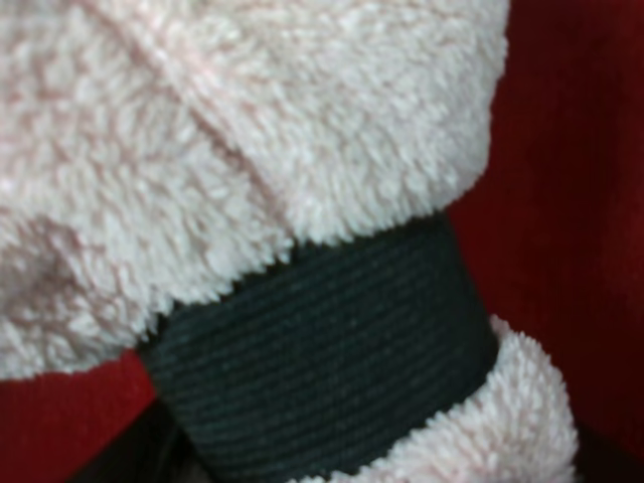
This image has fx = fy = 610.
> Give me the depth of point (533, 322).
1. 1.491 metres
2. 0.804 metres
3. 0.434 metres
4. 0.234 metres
4
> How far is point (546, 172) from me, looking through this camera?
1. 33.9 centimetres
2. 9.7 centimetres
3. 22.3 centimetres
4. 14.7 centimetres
3
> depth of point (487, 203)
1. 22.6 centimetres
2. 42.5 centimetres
1
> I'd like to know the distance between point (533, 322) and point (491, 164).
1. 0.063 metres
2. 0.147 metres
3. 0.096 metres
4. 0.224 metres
1
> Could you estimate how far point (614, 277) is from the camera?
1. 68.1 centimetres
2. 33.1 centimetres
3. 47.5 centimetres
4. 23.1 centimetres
4
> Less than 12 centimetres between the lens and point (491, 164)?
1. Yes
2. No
2
